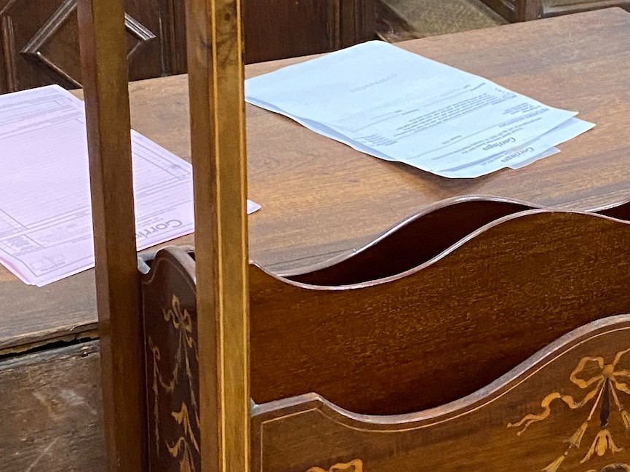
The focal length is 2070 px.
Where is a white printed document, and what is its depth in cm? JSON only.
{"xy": [416, 113], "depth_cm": 167.8}
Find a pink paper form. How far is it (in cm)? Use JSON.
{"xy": [31, 180], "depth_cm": 154.1}
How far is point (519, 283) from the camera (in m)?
1.34
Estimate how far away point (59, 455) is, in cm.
138.5
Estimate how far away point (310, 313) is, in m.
1.27
